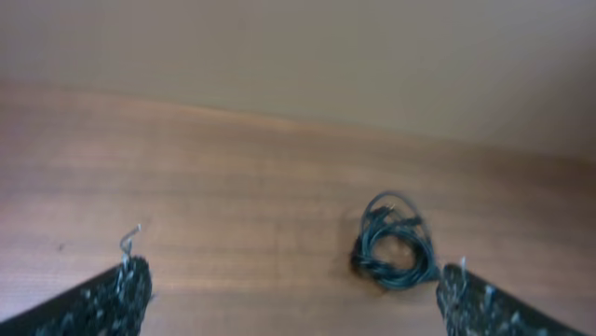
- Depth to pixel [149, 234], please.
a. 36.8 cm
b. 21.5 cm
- a
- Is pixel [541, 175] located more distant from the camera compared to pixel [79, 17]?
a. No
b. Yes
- b
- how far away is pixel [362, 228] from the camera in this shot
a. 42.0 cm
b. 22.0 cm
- a
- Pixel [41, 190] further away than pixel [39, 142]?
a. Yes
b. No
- b
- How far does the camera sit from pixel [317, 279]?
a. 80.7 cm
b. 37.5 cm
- b
